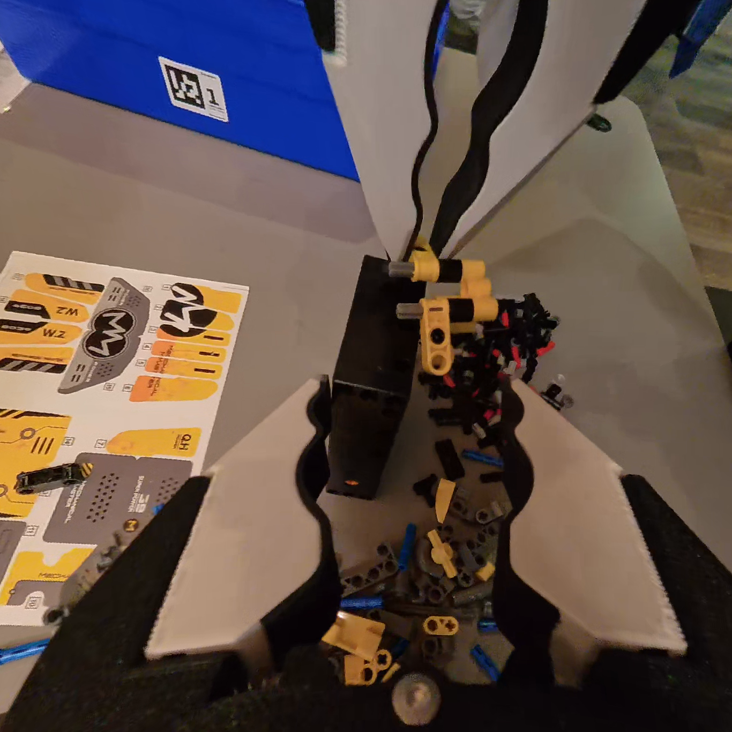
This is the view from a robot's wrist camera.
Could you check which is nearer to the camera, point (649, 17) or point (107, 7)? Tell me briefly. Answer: Looks like point (649, 17).
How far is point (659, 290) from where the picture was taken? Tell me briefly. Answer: Roughly 334 mm from the viewpoint.
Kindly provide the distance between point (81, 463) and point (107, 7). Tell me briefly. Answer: About 278 mm apart.
